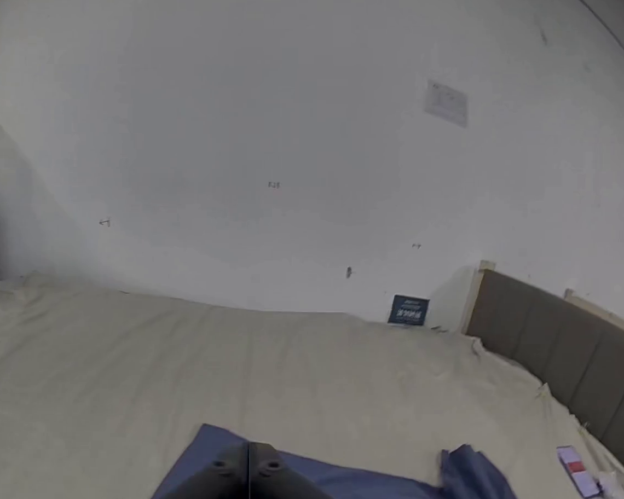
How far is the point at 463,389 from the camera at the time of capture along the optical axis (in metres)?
0.732

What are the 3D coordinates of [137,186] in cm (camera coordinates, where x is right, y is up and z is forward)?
(-63.7, 26.1, 103.1)

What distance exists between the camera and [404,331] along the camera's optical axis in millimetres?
1132

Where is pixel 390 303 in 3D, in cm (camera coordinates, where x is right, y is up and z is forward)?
(33.1, -21.7, 127.4)

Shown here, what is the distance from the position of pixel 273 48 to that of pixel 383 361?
115.8 cm

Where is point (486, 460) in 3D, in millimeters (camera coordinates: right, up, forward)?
(360, -369, 446)

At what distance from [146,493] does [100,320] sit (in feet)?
1.979

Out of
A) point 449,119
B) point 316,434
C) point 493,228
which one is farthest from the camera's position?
point 493,228

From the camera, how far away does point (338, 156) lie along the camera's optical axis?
115.8 centimetres

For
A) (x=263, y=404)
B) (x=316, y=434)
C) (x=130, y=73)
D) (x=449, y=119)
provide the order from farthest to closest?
(x=449, y=119) → (x=130, y=73) → (x=263, y=404) → (x=316, y=434)

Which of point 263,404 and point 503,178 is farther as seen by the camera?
point 503,178

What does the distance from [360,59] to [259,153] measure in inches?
22.70

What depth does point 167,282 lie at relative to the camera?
1.094 metres

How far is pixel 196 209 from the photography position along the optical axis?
3.563ft

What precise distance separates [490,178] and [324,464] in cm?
137.2

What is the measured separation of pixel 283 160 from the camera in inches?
44.19

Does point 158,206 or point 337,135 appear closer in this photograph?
point 158,206

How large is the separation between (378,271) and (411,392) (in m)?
0.615

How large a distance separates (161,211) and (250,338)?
604 millimetres

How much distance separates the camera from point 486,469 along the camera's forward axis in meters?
0.419

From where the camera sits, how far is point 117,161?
1.003 meters

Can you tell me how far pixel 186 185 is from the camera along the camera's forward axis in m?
1.068

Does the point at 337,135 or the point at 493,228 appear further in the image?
the point at 493,228
